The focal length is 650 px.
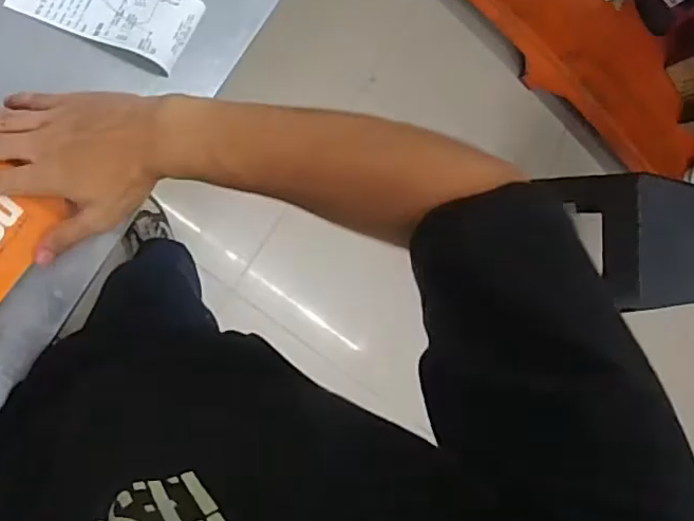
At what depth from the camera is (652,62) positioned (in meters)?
1.891

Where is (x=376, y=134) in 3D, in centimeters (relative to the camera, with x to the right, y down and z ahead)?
(1.9, -7.6, 39.1)

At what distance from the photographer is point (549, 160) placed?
167.4 cm

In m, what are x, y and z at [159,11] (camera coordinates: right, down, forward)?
(-0.159, -0.222, 0.528)

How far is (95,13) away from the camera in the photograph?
0.508m

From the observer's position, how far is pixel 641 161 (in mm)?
1782

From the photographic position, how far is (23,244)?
1.398 ft

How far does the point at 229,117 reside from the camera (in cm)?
40.1

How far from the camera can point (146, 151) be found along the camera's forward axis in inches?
15.75

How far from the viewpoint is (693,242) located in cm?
139.1

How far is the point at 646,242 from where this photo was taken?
4.317 feet
